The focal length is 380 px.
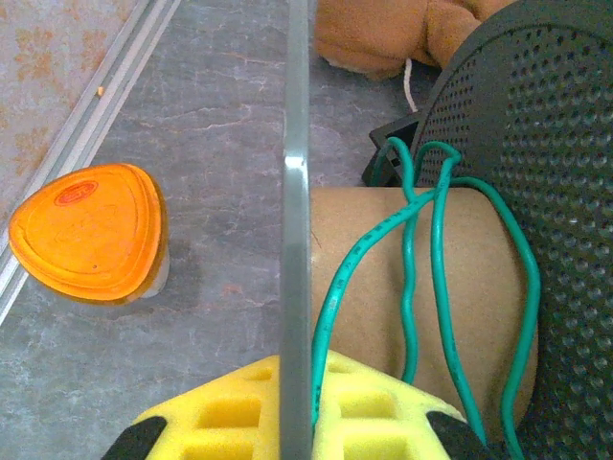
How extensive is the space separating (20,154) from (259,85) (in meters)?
0.256

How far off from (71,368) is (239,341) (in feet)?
0.457

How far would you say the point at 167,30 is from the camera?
42.8cm

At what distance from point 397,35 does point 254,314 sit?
0.958ft

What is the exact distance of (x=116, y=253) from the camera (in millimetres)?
236

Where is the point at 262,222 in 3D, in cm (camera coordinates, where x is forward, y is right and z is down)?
(36.8, -3.8, -0.8)

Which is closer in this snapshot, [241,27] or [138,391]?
[138,391]

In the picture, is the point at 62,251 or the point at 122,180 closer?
the point at 62,251

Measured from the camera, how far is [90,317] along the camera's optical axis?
32.3 centimetres

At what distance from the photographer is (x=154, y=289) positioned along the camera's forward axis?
322 mm

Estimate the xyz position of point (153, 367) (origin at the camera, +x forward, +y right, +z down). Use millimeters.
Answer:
(317, -125, 115)

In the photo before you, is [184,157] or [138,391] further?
[184,157]

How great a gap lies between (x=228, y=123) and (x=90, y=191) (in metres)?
0.185

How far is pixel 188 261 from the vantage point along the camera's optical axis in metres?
0.348

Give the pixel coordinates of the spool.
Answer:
(369, 326)

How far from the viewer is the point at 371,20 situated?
349mm

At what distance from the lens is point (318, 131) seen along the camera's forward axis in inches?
16.09

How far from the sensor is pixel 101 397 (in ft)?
1.001
